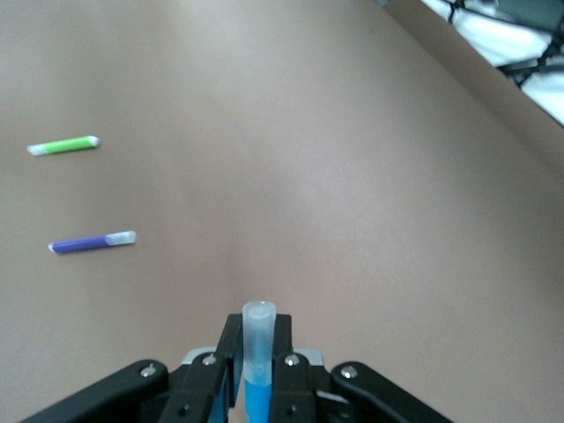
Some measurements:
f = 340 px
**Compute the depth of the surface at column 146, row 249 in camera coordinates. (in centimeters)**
43.2 cm

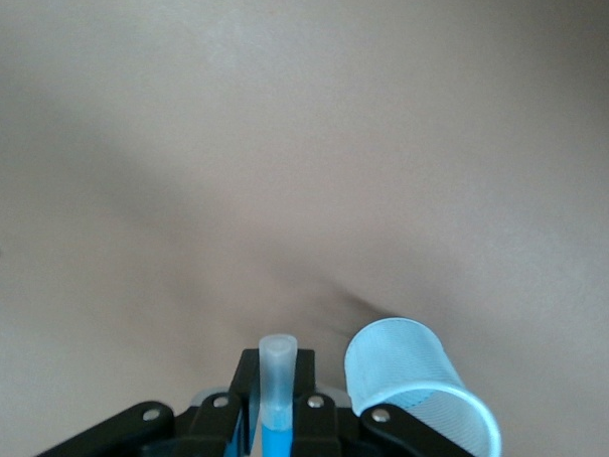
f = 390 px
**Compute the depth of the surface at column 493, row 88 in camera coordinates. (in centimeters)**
27.5 cm

